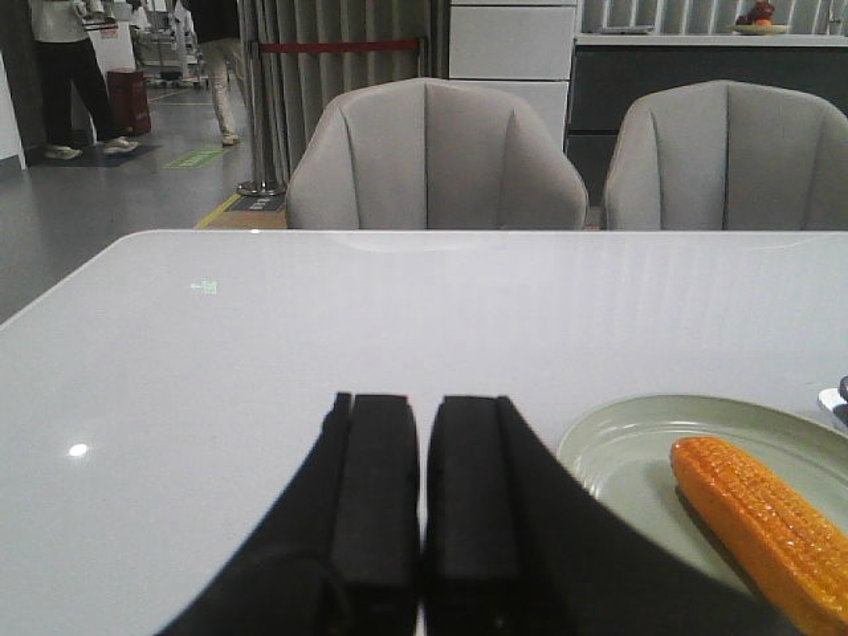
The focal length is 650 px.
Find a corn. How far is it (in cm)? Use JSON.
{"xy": [793, 553], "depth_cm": 28.6}
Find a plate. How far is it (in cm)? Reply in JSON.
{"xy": [616, 449], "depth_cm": 40.1}
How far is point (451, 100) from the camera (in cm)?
113.6
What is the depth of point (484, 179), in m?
1.125
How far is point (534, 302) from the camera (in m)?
0.651
